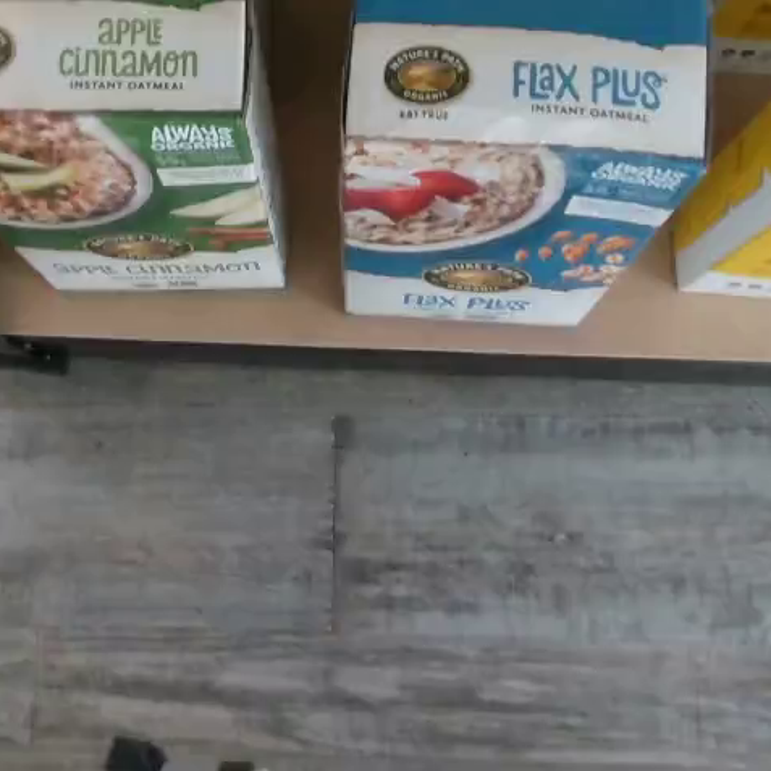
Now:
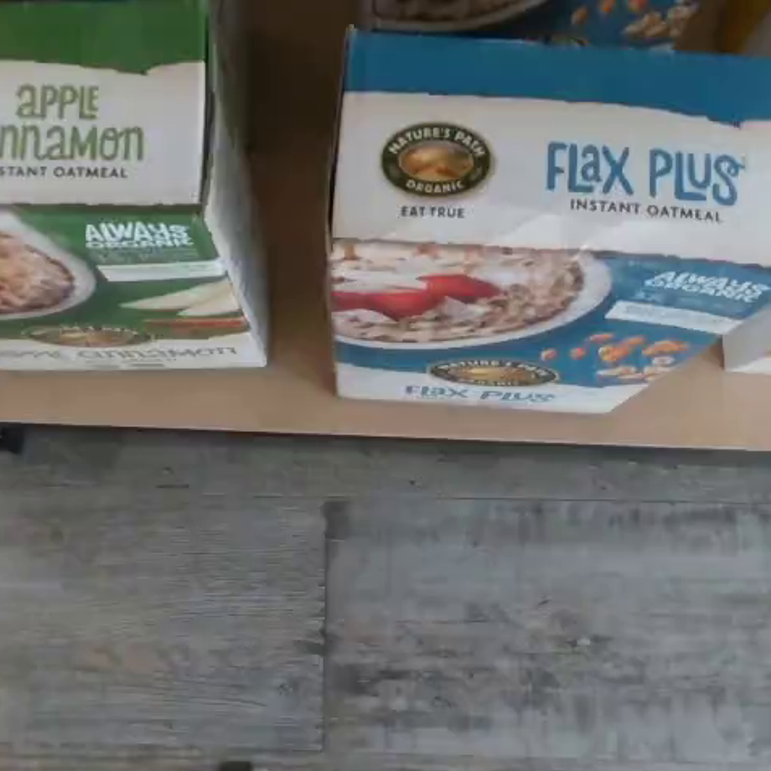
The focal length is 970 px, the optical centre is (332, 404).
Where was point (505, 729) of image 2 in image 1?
[491, 613]
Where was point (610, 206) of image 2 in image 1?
[561, 109]
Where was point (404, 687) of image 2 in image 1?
[404, 577]
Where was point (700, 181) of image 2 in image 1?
[631, 91]
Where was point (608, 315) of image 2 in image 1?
[567, 212]
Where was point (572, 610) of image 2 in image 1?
[551, 510]
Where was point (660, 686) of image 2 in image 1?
[627, 575]
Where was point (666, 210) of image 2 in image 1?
[605, 113]
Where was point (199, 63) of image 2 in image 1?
[241, 2]
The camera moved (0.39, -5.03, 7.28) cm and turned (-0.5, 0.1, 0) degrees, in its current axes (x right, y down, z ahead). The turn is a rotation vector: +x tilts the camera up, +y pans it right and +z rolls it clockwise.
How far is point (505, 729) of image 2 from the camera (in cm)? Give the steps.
Match in image 1: (491, 613)
Lens distortion: small
Corrected for the turn = (491, 613) rotated by (0.5, -0.1, 0) degrees = (489, 604)
Parallax in y = 604 - 729 = -125 px
Pixels from centre = 604 - 404 = 200 px
Depth = (focal length · move down - pixels from centre · move ahead) / parallax = (970 · (-5.03) - 200 · 7.28) / (-125) = (-4879.1 - 1456) / (-125) = -6335.1 / (-125) = 50.7 cm
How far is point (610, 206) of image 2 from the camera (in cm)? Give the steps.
Match in image 1: (561, 109)
Lens distortion: small
Corrected for the turn = (561, 109) rotated by (0.5, -0.1, 0) degrees = (560, 100)
Parallax in y = 100 - 206 = -106 px
Pixels from centre = 100 - 404 = -304 px
Depth = (focal length · move down - pixels from centre · move ahead) / parallax = (970 · (-5.03) - (-304) · 7.28) / (-106) = (-4879.1 - (-2213.12)) / (-106) = -2665.98 / (-106) = 25.2 cm
